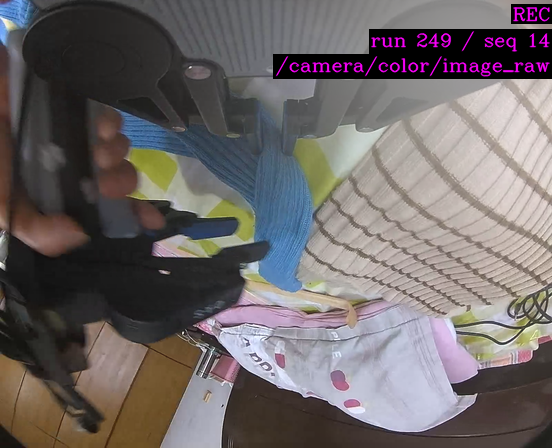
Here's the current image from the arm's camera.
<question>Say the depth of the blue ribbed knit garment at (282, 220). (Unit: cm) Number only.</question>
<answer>19.4</answer>
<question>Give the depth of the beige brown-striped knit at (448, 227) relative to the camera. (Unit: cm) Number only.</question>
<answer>12.0</answer>
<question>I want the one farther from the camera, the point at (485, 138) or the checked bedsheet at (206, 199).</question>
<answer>checked bedsheet at (206, 199)</answer>
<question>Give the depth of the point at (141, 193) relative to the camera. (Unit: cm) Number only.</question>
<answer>30.4</answer>
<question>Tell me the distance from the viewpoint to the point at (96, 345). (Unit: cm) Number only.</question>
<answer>144.9</answer>
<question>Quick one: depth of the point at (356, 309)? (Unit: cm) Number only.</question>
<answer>31.3</answer>
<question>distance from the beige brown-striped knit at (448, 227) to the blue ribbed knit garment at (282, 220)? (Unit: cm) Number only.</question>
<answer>11.8</answer>
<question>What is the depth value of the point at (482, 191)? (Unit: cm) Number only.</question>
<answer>9.2</answer>
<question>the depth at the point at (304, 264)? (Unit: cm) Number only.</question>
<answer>22.0</answer>
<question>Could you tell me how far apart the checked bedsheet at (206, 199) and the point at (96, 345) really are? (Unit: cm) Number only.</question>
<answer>208.4</answer>
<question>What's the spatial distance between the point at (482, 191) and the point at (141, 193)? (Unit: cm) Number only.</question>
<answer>34.4</answer>
